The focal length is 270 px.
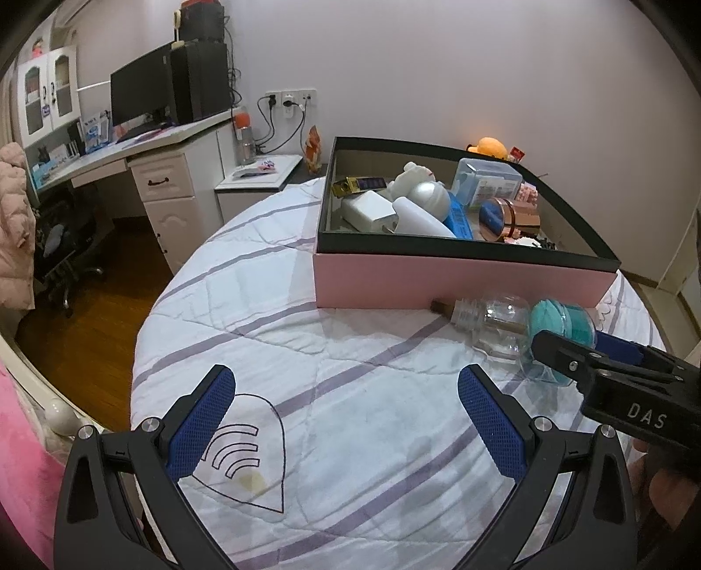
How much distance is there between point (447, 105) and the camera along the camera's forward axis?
3.195 feet

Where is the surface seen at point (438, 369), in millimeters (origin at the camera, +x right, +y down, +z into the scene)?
(56, 48, 149)

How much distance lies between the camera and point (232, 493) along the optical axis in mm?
93

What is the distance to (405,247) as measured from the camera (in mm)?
151

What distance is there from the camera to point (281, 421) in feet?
0.406

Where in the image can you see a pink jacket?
(13, 228)

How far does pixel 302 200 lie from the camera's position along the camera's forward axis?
0.291 m

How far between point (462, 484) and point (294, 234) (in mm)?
229

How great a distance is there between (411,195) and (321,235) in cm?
12.4

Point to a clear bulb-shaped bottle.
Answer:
(490, 318)

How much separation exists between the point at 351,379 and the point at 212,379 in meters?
0.078

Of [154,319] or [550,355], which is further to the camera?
[154,319]

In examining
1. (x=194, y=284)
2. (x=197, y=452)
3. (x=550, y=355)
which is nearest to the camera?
(x=197, y=452)

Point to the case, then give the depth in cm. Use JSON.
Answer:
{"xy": [563, 326], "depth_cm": 12.4}

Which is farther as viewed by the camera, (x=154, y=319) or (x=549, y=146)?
(x=549, y=146)

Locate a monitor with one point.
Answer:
(144, 103)

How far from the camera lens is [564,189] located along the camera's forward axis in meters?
1.108

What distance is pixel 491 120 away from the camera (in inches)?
38.34

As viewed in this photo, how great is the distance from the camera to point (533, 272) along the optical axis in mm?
157

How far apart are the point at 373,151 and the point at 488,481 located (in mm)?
356

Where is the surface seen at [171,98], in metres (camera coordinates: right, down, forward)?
(-0.702, -0.775, 0.722)
